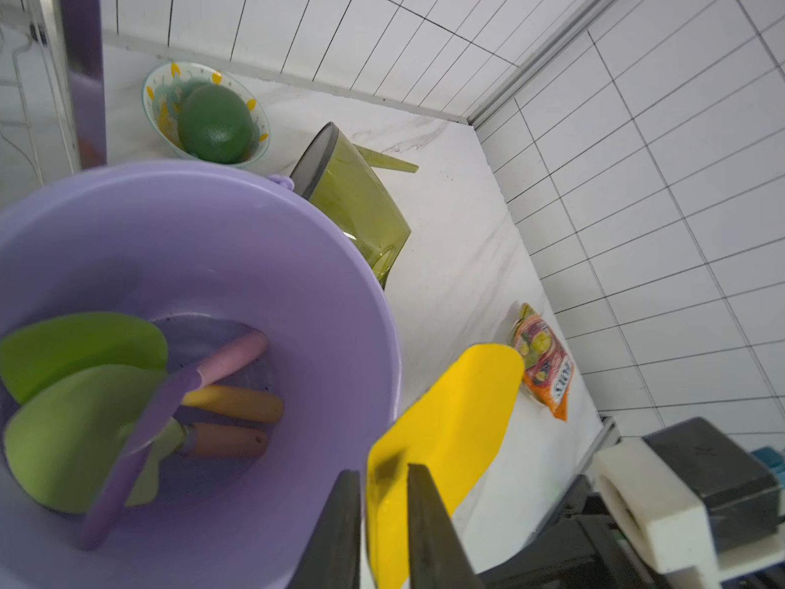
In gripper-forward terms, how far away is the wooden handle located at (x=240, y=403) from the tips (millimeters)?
around 146 mm

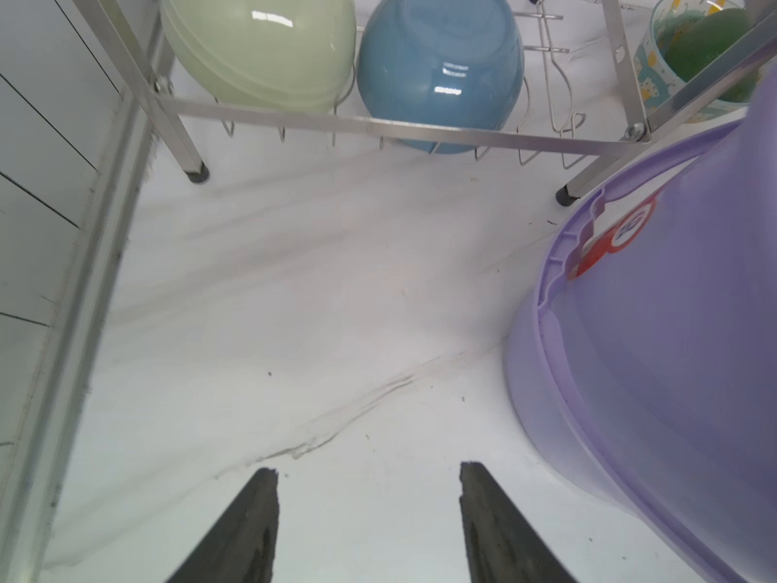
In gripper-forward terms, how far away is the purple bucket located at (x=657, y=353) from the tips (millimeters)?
around 45 mm

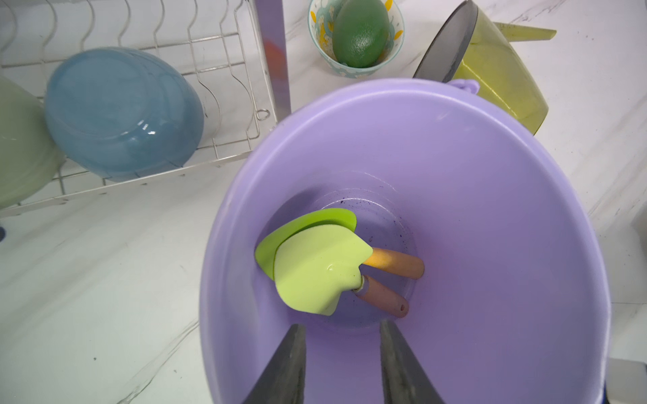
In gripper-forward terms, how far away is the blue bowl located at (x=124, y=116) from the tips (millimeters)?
around 123 mm

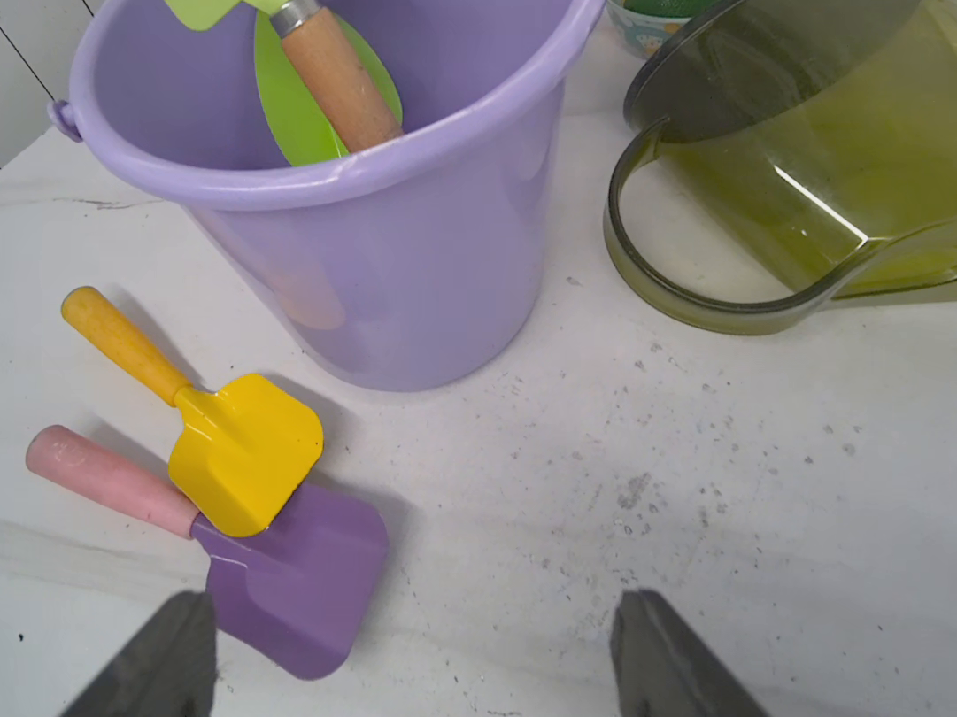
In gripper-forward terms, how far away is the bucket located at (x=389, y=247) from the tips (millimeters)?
around 131 mm

